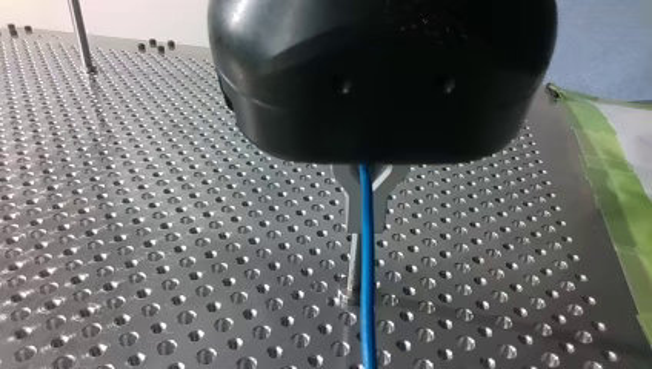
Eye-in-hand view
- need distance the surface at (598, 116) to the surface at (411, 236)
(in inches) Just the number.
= 13.9
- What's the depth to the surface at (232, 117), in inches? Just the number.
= 18.6
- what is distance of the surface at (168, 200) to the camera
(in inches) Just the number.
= 13.1
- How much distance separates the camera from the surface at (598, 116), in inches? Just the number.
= 20.8
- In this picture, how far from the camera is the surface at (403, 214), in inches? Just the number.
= 12.9
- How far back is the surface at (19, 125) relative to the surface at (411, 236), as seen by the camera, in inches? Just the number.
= 4.6
